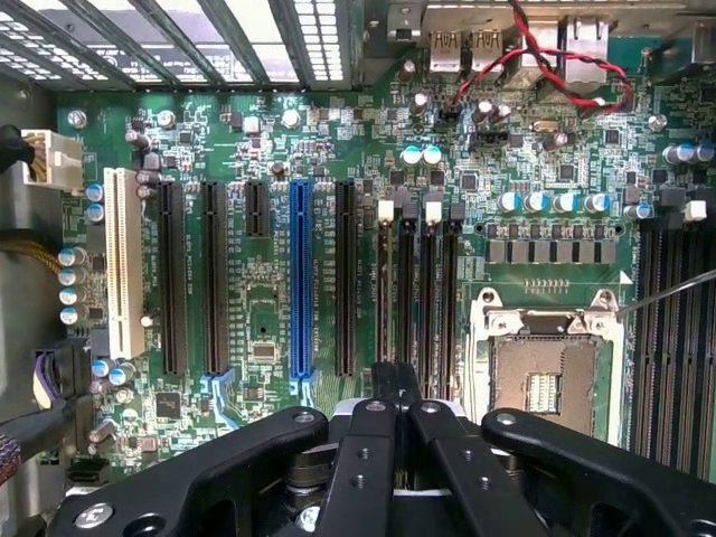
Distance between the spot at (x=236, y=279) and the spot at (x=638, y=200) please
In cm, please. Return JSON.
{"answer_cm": 19.3}
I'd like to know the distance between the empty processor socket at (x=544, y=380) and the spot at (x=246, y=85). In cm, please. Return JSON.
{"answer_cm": 19.8}
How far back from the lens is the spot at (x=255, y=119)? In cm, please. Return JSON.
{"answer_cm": 20.4}
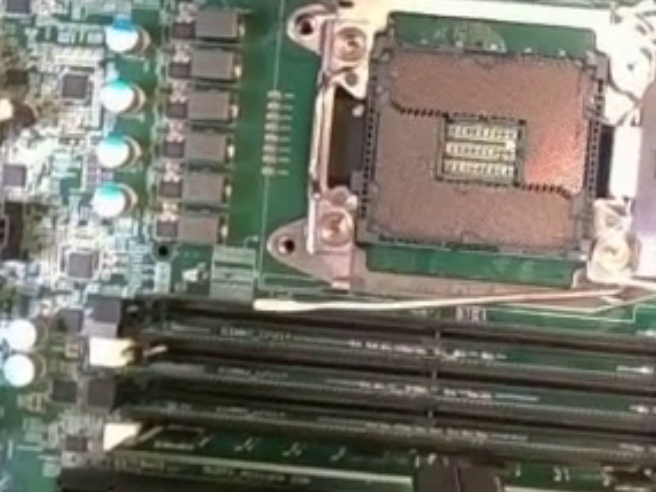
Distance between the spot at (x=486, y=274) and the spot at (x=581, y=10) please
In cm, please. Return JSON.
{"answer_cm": 7.1}
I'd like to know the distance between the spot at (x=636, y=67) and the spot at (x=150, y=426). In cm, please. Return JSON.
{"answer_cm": 15.1}
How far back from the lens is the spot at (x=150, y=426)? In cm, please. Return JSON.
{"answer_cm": 22.9}
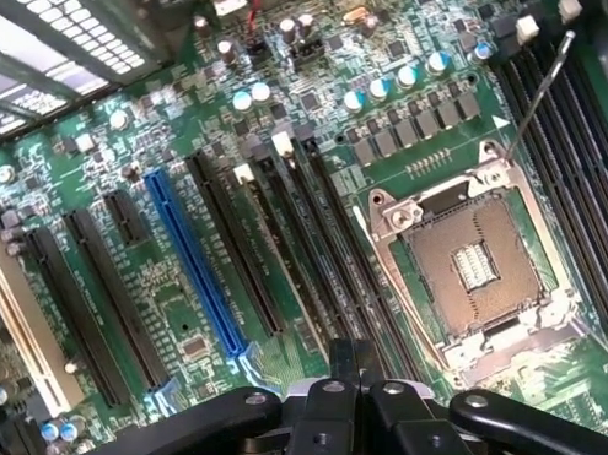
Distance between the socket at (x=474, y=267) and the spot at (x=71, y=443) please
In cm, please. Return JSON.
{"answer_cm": 20.9}
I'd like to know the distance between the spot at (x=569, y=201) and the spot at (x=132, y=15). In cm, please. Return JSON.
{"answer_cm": 20.4}
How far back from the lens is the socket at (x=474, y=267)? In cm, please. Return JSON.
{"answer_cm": 22.3}
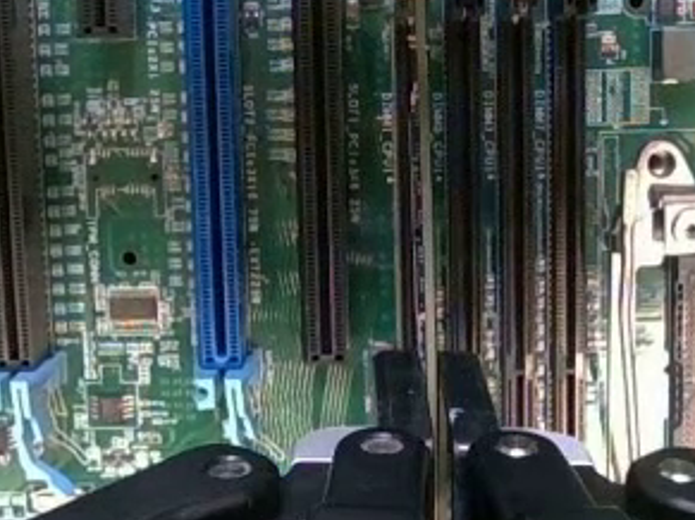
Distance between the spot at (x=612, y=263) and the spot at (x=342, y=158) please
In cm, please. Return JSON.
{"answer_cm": 5.8}
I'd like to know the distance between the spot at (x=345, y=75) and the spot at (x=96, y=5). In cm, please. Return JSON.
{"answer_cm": 5.0}
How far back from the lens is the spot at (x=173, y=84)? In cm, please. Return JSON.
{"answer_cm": 18.6}
